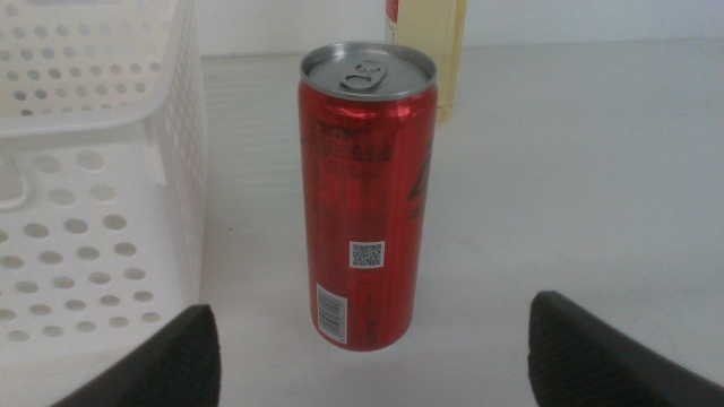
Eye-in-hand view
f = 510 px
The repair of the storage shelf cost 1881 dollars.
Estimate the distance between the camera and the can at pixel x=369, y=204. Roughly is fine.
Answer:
20 cm from the camera.
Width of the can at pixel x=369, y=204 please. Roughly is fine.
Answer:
It measures about 5 cm.
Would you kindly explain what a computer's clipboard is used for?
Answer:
It temporarily stores copied or cut data so that it can be pasted elsewhere.
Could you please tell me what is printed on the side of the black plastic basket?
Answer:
The basket is white, with holes and no visible print.
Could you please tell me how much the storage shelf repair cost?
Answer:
1881 dollars
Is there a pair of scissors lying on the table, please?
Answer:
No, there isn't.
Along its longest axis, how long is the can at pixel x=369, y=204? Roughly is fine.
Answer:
I'd say 15 cm.
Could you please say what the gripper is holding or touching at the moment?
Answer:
The gripper doesn't appear to be holding or touching anything.
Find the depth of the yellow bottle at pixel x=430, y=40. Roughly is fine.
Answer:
Roughly 42 cm.
